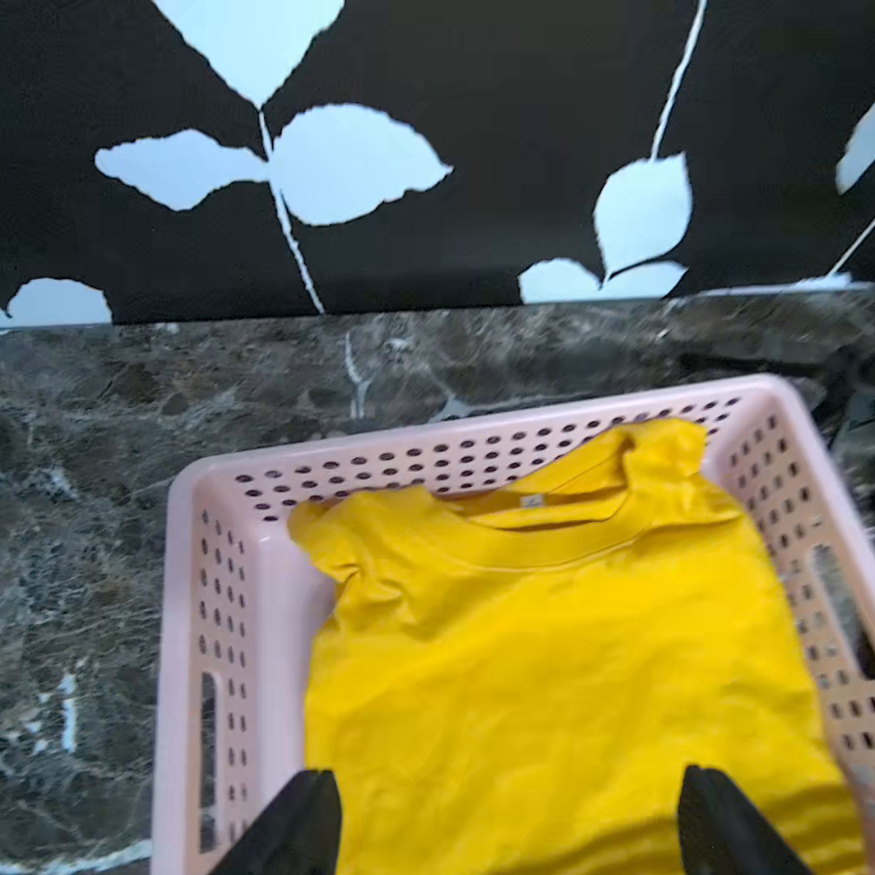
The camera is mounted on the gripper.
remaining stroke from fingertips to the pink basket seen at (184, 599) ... 5 inches
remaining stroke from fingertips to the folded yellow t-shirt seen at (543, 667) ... 7 inches
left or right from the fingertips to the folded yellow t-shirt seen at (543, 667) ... right
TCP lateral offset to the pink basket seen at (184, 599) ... left 6 inches
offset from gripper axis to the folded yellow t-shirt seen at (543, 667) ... right 1 inch and down 5 inches
